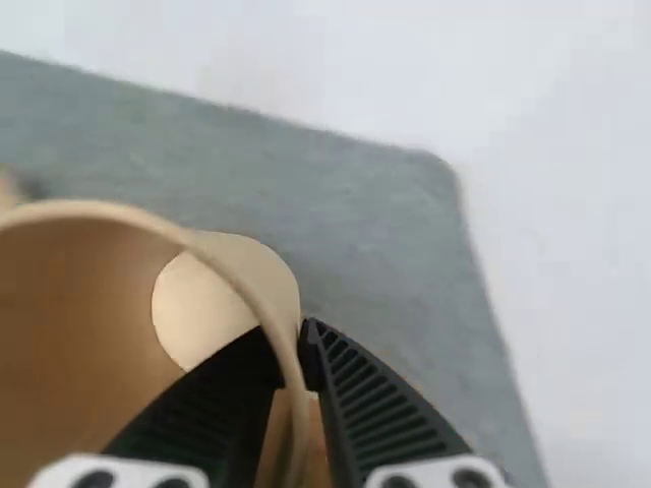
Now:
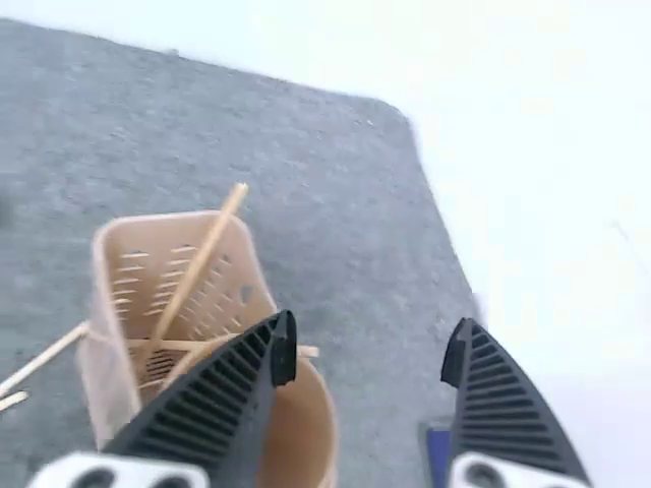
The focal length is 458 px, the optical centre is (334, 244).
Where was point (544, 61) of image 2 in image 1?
[593, 130]
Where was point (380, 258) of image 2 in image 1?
[418, 308]
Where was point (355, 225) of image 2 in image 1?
[396, 273]
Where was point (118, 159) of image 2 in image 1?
[186, 200]
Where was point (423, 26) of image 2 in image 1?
[476, 89]
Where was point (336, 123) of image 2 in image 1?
[385, 174]
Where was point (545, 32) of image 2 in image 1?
[595, 102]
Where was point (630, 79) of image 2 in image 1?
out of view
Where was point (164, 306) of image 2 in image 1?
moved
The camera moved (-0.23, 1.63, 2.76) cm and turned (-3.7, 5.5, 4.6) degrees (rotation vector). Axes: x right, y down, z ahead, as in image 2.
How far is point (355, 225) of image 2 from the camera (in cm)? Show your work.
In image 1: (396, 273)
Lens distortion: small
Without the rotation = (396, 273) rotated by (3.7, -5.5, -4.6) degrees = (353, 240)
Shift in y = 240 - 225 = 15 px
Pixels from centre = 240 - 244 = -4 px
Depth = (focal length * move down - pixels from centre * move ahead) / shift = (458 * 1.63 - (-4) * 2.76) / 15 = (746.54 - (-11.04)) / 15 = 757.58 / 15 = 50.5 cm
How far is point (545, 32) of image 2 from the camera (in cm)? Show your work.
In image 1: (595, 102)
Lens distortion: small
Without the rotation = (595, 102) rotated by (3.7, -5.5, -4.6) degrees = (532, 58)
Shift in y = 58 - 32 = 26 px
Pixels from centre = 58 - 244 = -186 px
Depth = (focal length * move down - pixels from centre * move ahead) / shift = (458 * 1.63 - (-186) * 2.76) / 26 = (746.54 - (-513.36)) / 26 = 1259.9 / 26 = 48.5 cm
